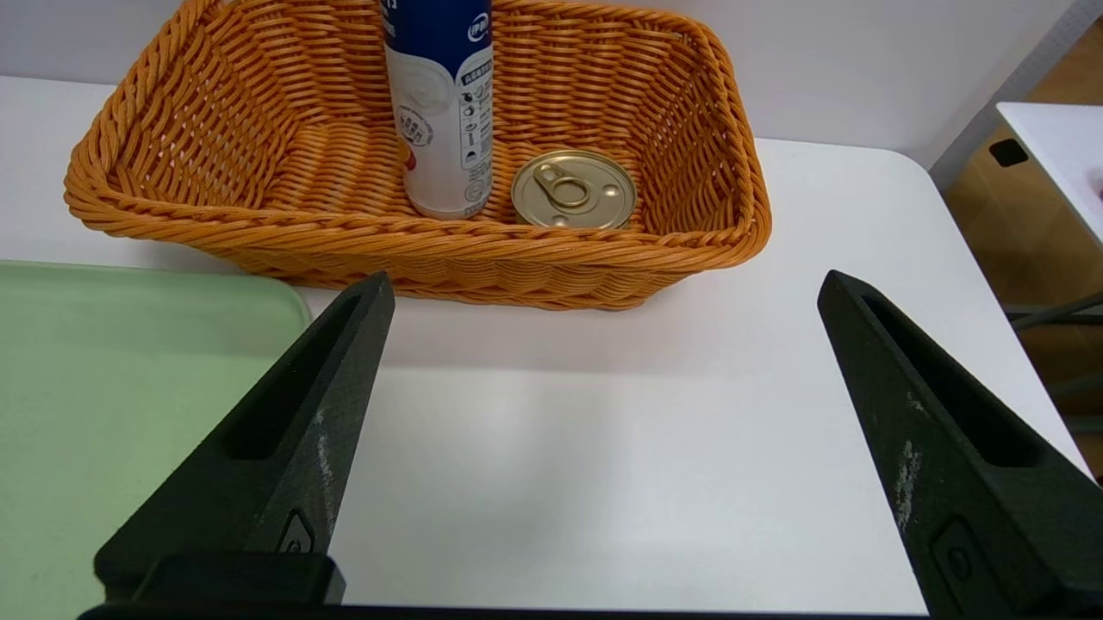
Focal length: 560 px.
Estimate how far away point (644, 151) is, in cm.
36.9
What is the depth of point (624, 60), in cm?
34.6
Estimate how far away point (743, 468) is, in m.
0.280
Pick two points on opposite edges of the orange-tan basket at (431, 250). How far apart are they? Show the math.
Physical size: about 29.9 cm
Edge pixels: (91, 124), (760, 169)
Size in pixels = sqrt((760 - 91)^2 + (169 - 124)^2) = 671 px
